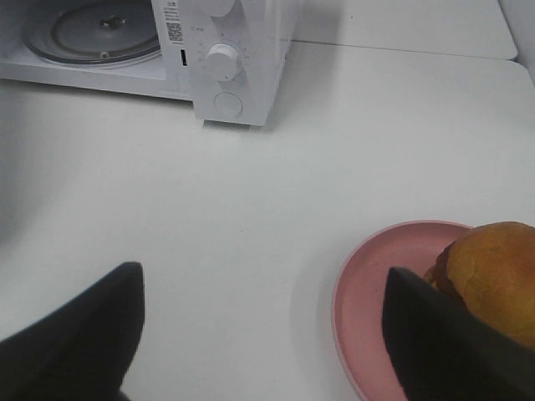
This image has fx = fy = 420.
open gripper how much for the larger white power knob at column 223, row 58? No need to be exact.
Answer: 4 centimetres
